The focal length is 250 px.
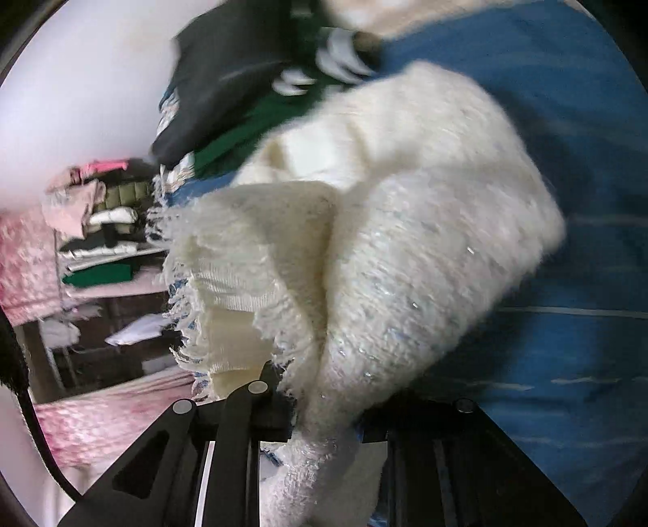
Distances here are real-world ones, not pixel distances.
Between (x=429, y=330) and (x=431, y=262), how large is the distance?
21 millimetres

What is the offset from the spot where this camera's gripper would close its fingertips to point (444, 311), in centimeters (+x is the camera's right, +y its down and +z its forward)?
(3.6, -2.6, -5.8)

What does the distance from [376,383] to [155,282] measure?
1777 millimetres

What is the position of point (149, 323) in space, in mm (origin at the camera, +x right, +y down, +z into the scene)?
(-1262, 326, 1511)

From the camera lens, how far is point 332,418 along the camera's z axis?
7.9 cm

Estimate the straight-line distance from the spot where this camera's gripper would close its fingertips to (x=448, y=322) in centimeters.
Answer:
7.2

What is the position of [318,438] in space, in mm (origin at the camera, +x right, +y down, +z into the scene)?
(-2, 58, 79)

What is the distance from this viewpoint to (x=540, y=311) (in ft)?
0.235

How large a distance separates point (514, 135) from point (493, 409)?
12.1cm

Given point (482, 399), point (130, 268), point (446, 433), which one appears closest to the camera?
point (446, 433)

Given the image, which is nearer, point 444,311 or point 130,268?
point 444,311

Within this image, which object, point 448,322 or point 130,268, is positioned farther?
point 130,268

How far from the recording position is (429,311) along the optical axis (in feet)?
0.234

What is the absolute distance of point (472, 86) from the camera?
0.245ft

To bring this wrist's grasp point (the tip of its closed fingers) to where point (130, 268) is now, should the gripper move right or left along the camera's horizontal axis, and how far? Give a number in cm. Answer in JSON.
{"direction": "left", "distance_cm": 124.4}

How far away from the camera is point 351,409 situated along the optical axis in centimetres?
7.8

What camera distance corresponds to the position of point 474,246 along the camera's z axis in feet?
0.222

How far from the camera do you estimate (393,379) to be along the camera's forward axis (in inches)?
2.93

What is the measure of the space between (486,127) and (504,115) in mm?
11

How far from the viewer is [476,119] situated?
0.258 ft

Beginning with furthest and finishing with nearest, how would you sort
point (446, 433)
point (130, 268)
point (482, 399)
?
point (130, 268), point (482, 399), point (446, 433)

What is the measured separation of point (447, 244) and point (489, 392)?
0.243ft

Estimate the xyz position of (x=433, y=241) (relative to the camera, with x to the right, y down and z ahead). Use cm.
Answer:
(3.3, -1.1, 7.0)

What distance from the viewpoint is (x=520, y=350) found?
80mm
